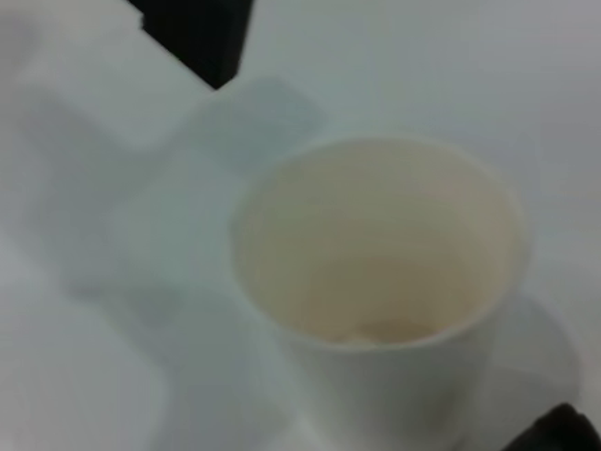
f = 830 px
[INFO] the spot at pixel 57,178-the cup at 387,312 closer to camera: the cup at 387,312
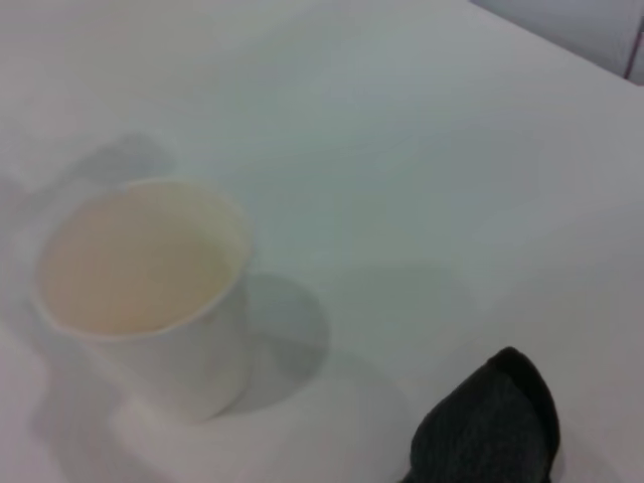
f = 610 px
[INFO] the spot at pixel 505,318-the spot at pixel 168,140 closer to camera: the spot at pixel 505,318
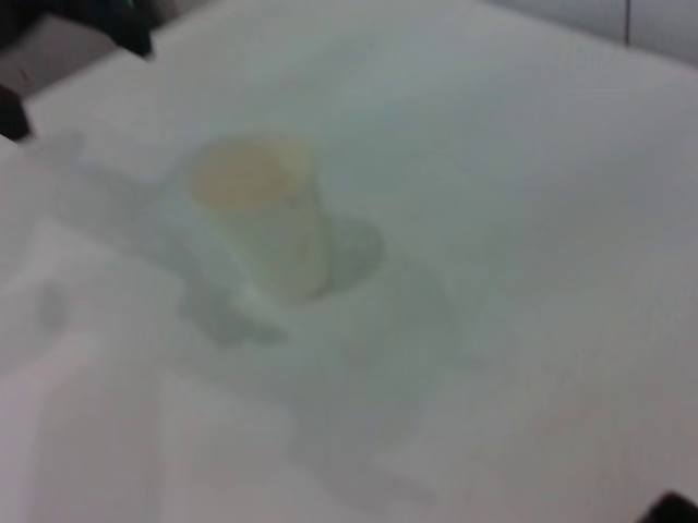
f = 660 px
[INFO] the spot at pixel 46,388-the spot at pixel 100,129 closer to camera: the spot at pixel 46,388
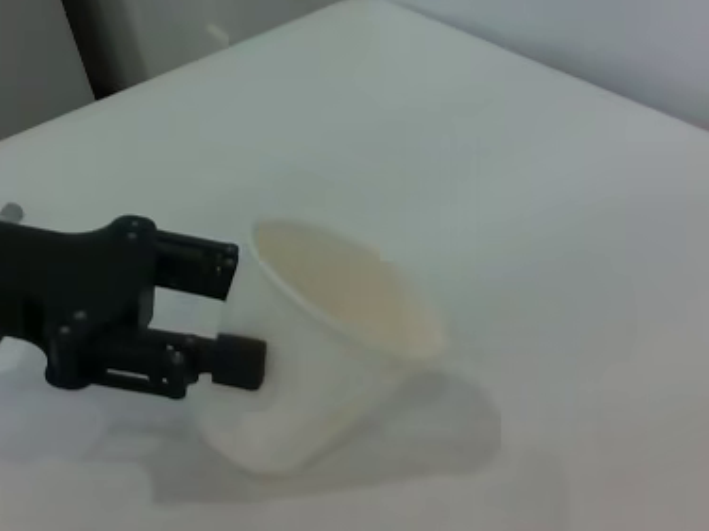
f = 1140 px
[INFO] the cup at 320,339-the spot at pixel 677,235 closer to camera: the cup at 320,339
